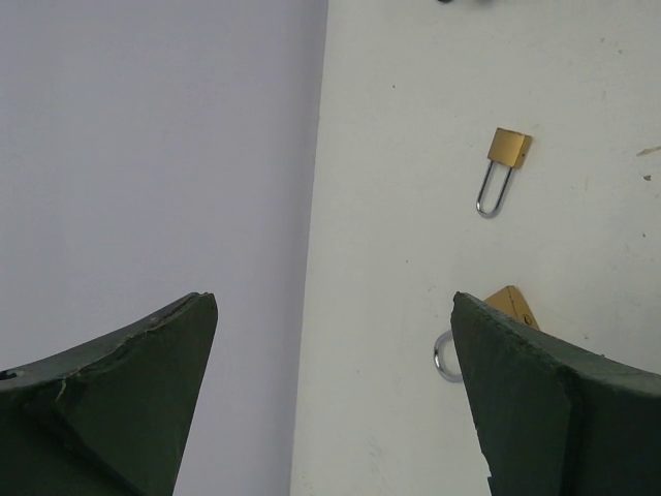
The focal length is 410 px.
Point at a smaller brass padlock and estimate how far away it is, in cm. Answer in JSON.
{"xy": [510, 145], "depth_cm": 32.0}
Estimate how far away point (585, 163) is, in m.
0.280
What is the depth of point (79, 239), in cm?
53.6
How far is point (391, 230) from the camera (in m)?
0.472
